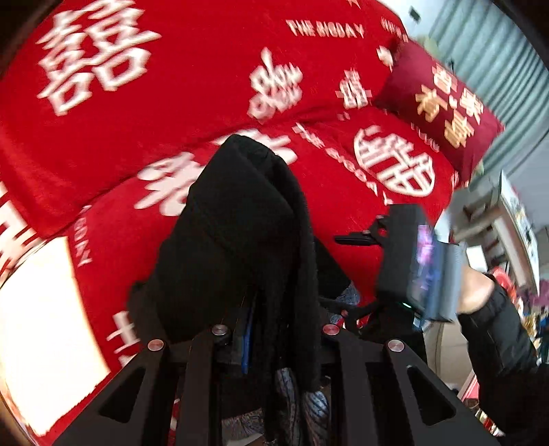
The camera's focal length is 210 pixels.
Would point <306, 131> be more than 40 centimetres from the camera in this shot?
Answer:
yep
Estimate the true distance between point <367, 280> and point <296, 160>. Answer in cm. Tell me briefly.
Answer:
Straight-line distance, point <367, 280> to point <296, 160>: 31.0 centimetres.
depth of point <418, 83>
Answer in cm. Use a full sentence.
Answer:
In camera coordinates, point <418, 83> has a depth of 54.3 centimetres.
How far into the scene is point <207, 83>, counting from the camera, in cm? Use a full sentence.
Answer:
In camera coordinates, point <207, 83> has a depth of 35.0 centimetres.
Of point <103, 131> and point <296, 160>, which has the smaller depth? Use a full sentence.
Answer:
In the depth comparison of point <103, 131> and point <296, 160>, the closer one is point <103, 131>.
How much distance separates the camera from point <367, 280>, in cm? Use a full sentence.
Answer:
The distance between the lens and point <367, 280> is 35.8 centimetres.
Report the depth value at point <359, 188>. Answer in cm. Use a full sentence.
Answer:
In this image, the depth of point <359, 188> is roughly 46.5 centimetres.
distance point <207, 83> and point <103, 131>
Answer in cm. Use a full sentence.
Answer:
Going straight from point <207, 83> to point <103, 131> covers 23.4 centimetres.
